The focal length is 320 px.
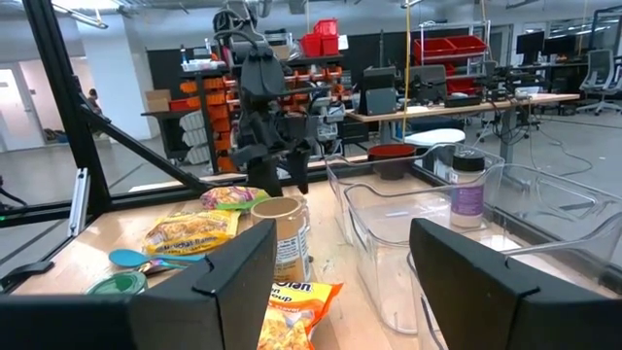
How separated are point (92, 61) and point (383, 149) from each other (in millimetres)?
5548

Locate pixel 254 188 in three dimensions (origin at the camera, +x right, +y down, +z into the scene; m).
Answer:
(-0.129, 0.026, 0.688)

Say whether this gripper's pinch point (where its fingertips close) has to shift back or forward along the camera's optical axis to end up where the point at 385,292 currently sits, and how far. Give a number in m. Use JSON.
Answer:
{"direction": "forward", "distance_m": 0.193}

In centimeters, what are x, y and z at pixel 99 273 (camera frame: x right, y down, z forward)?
(-31.5, 14.4, 45.8)

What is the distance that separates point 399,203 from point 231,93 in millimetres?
2069

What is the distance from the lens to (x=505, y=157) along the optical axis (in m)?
2.87

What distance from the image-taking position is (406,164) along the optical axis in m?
0.72

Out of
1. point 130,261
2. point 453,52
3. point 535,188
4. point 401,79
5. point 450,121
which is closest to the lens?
point 535,188

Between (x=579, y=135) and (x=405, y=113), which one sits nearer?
(x=405, y=113)

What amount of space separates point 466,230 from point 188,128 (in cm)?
262.5

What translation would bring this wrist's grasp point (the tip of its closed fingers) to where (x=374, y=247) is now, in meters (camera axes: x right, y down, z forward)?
(0.045, 0.045, 0.171)

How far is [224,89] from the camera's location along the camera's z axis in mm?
2460

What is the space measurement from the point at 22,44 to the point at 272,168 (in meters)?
5.64

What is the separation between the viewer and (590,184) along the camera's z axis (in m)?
2.57

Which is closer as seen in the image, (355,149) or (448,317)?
(448,317)

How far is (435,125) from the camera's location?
285.9 cm

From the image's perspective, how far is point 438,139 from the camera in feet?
7.13

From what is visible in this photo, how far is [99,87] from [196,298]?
19.473 feet

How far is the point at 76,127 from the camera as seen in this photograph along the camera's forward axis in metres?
0.64

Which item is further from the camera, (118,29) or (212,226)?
(118,29)

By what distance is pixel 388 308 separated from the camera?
1.021 feet

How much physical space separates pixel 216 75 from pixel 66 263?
7.285 ft

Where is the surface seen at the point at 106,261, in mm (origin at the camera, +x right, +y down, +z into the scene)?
(-328, 135, 494)

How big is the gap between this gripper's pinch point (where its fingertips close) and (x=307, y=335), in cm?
19.6

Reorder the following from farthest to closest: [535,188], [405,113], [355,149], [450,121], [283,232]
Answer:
1. [355,149]
2. [450,121]
3. [405,113]
4. [535,188]
5. [283,232]

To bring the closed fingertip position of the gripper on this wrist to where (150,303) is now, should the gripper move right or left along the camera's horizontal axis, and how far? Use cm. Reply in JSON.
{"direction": "left", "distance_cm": 3.1}

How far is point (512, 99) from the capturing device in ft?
8.09
